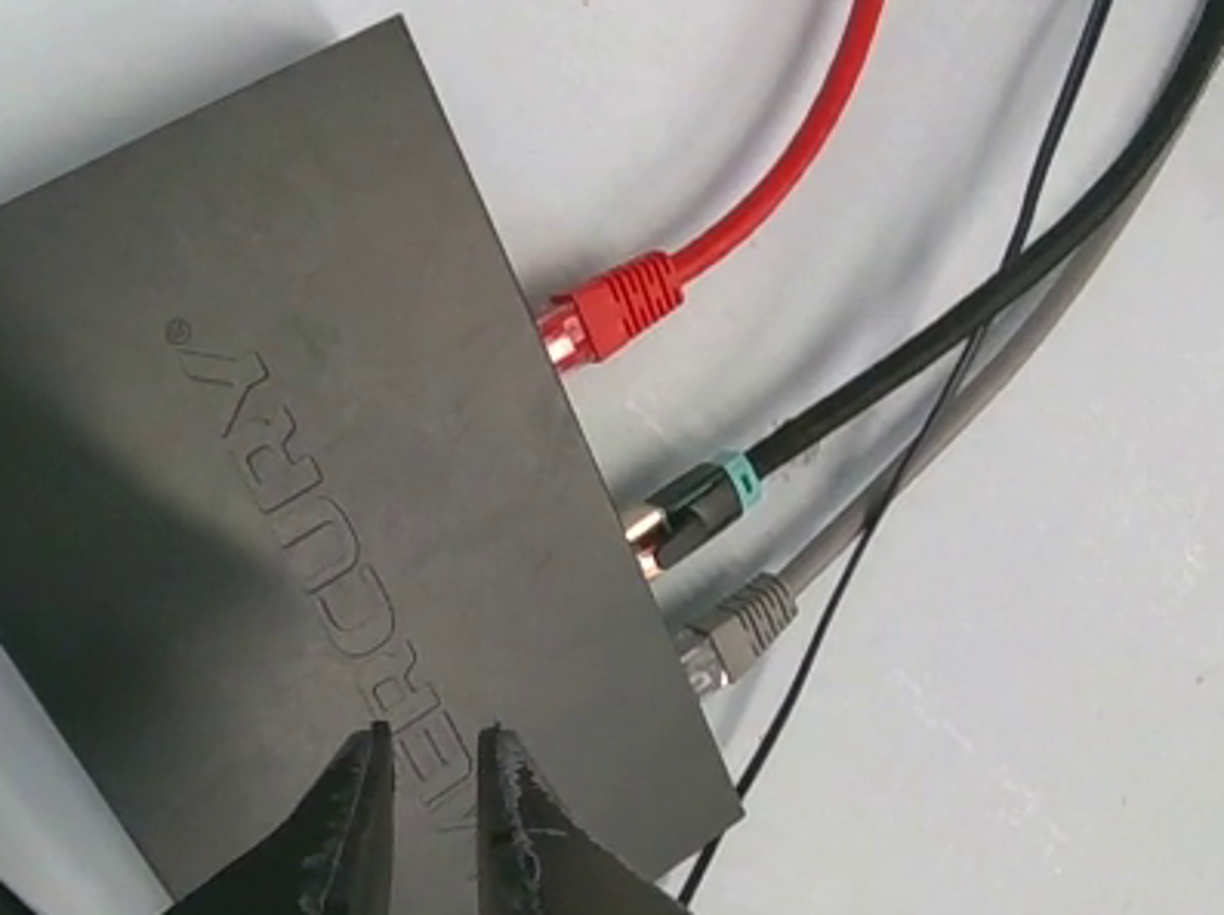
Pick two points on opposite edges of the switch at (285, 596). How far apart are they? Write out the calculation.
True size ≈ 9.7 cm
Edges: (47, 712), (588, 450)
Apparent size = √((588 - 47)² + (712 - 450)²) = 601 px
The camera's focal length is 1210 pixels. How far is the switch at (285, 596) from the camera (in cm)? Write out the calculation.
Distance = focal length × true size / apparent size = 1210 × 9.7 / 601 = 19.5 cm
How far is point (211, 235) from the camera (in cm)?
17.6
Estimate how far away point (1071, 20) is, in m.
0.254
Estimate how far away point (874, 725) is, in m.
0.274
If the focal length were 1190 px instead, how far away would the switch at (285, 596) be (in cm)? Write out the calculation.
Distance = focal length × true size / apparent size = 1190 × 9.7 / 601 = 19.2 cm
